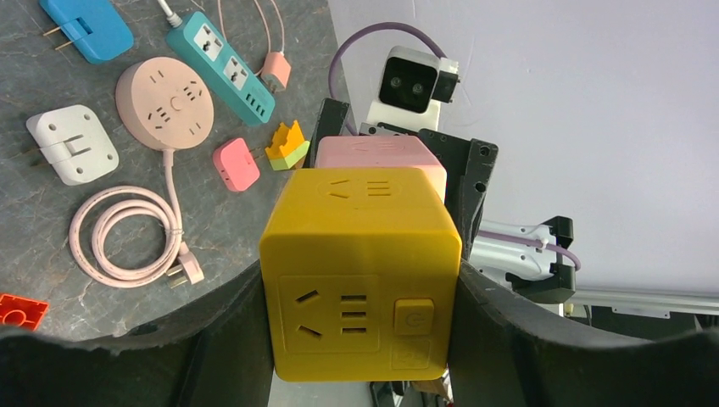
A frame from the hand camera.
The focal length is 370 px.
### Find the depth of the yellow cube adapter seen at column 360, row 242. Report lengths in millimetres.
97 mm.

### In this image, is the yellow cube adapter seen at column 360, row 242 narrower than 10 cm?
Yes.

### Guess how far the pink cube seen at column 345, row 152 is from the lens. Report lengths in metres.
0.174 m.

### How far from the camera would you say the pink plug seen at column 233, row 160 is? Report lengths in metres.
0.494 m.

